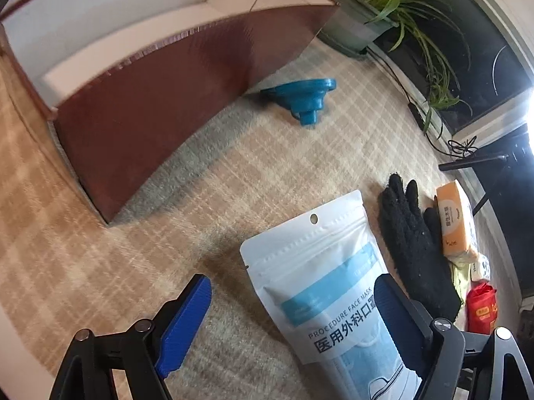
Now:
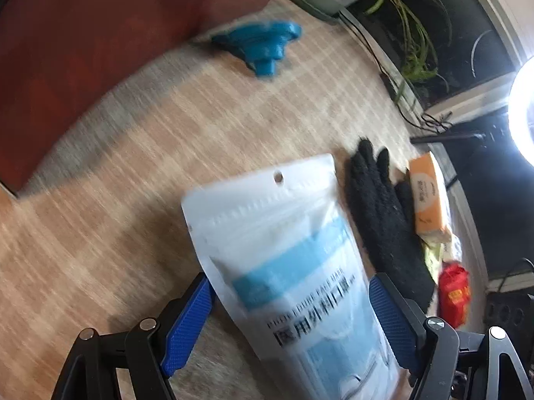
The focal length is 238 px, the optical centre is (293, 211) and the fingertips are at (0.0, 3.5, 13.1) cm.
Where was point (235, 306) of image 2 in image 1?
[284, 323]
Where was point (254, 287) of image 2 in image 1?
[298, 307]
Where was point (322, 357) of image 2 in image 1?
[353, 361]
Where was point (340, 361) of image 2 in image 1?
[369, 365]
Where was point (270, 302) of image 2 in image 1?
[311, 319]
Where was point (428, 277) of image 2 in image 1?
[454, 294]
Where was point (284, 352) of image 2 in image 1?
[323, 357]
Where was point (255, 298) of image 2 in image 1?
[299, 315]
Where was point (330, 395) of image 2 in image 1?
[361, 394]
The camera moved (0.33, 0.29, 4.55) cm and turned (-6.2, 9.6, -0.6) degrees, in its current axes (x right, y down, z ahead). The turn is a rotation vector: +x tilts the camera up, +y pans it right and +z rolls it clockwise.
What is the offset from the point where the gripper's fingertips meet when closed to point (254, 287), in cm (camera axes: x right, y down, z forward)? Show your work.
In image 1: (298, 307)
Lens distortion: too large to triangulate
Depth by eye ≈ 12.6 cm
Right of the camera ≈ -2.2 cm
Down from the camera ≈ 4.2 cm
From the fingertips = (right, down, depth) - fingertips = (-2.2, 4.2, 12.6) - (0.0, 3.5, 13.1) = (-2.2, 0.7, -0.5) cm
Between the fingers? maybe
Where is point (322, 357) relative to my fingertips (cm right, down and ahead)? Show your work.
In image 1: (353, 361)
Lens distortion: too large to triangulate
Depth by eye ≈ 14.0 cm
Right of the camera ≈ 2.0 cm
Down from the camera ≈ 10.0 cm
From the fingertips = (right, down, depth) - fingertips = (2.0, 10.0, 14.0) - (0.0, 3.5, 13.1) = (2.0, 6.5, 0.9) cm
Between the fingers? no
